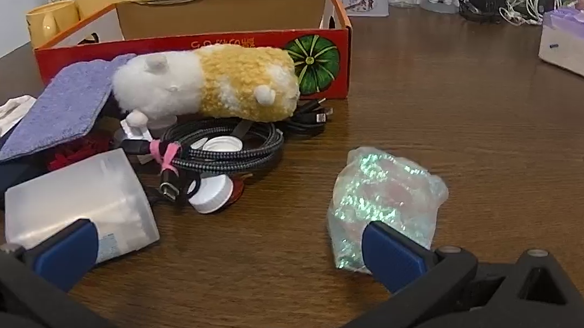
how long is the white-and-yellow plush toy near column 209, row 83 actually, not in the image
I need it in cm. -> 13.4 cm
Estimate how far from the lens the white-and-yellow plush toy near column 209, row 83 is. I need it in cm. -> 29.6 cm
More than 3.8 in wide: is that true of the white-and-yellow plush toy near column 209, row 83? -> no
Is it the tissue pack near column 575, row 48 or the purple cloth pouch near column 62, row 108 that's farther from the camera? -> the tissue pack
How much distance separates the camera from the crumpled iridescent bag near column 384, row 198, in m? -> 0.180 m
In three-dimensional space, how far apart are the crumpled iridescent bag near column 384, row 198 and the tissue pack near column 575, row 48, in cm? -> 44.5 cm
